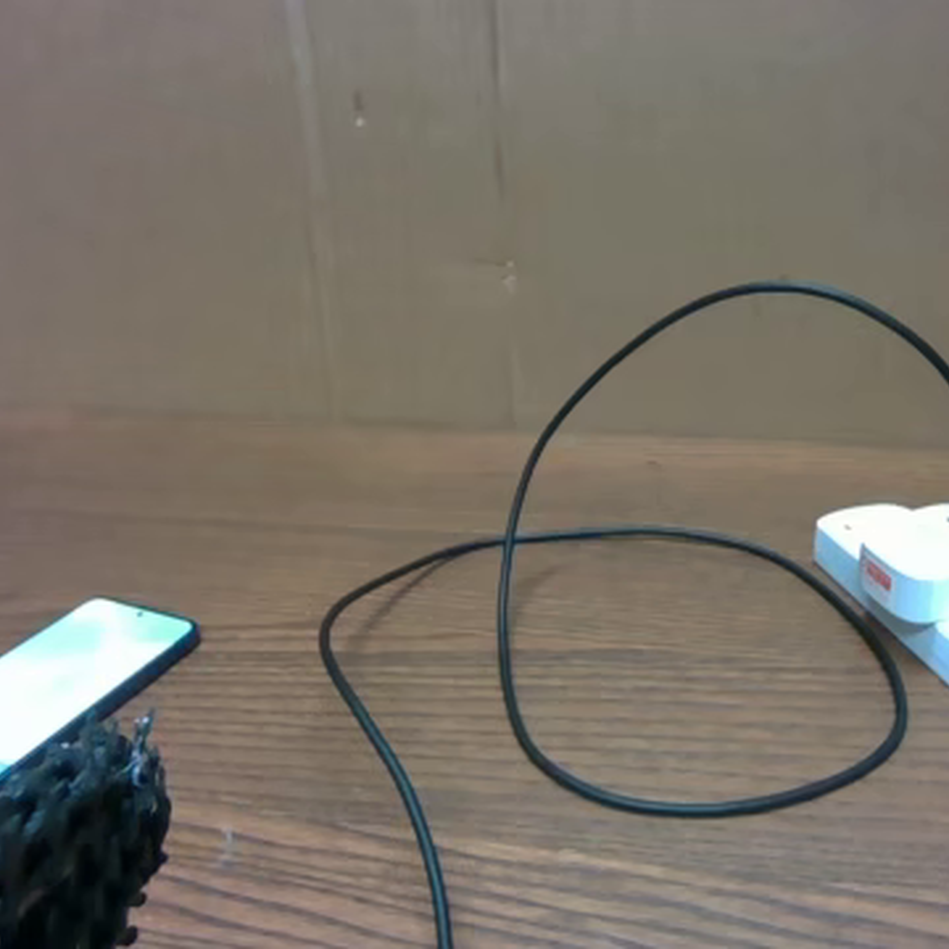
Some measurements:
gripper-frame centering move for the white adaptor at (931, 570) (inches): right 5.7; down 4.8
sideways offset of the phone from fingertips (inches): left 9.2
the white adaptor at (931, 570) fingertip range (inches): 12.3
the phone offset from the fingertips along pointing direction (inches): 10.0
